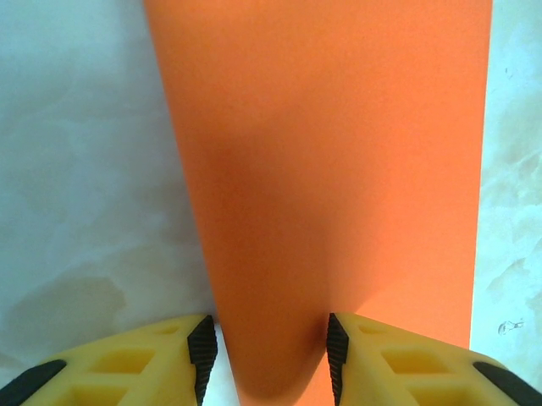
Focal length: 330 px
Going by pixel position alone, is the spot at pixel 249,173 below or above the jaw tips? above
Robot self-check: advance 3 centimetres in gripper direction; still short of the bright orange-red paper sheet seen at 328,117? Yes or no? no
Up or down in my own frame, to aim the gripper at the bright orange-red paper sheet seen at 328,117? up
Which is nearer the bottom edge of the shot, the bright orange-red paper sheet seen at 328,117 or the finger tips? the finger tips
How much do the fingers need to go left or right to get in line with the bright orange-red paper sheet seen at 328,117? right 15 millimetres
